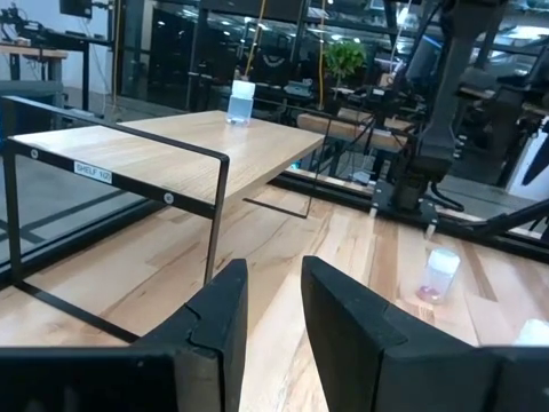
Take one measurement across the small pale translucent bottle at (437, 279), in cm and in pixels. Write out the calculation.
Actual span ≈ 7.2 cm
Edges: (430, 301), (448, 249)
Span in the image = √((448 - 430)² + (301 - 249)²) = 55 px
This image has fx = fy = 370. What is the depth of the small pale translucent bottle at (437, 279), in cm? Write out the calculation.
Distance from the camera = focal length · actual span / span in the image = 370 · 7.2 / 55 = 48.4 cm
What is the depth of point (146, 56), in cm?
395.6
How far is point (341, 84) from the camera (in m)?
2.246
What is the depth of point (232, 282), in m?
0.086
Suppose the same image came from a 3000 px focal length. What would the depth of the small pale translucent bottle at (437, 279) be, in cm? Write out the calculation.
Distance from the camera = focal length · actual span / span in the image = 3000 · 7.2 / 55 = 392.7 cm
